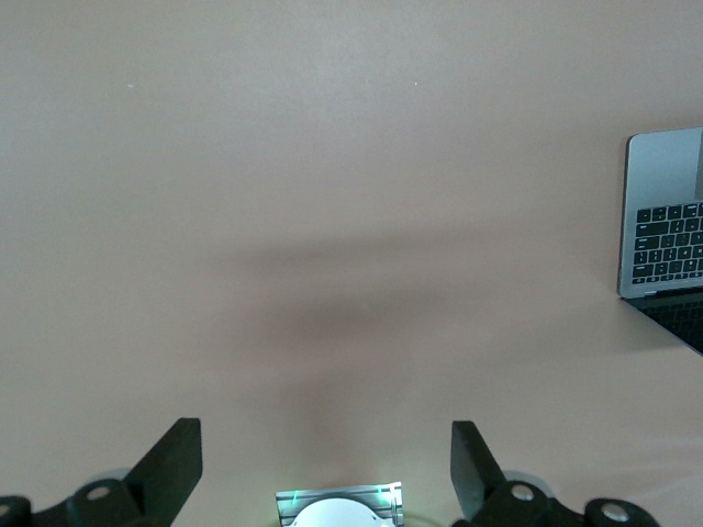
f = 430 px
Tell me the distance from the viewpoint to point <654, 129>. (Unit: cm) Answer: around 50.4 centimetres
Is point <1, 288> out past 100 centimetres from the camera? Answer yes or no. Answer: no
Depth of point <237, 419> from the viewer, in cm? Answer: around 60.3 centimetres
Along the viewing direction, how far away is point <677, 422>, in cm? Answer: around 61.8 centimetres
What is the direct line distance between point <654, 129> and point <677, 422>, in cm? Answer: around 42.4 centimetres
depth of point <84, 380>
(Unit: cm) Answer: around 58.0 centimetres
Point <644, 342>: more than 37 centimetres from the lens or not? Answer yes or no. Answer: yes
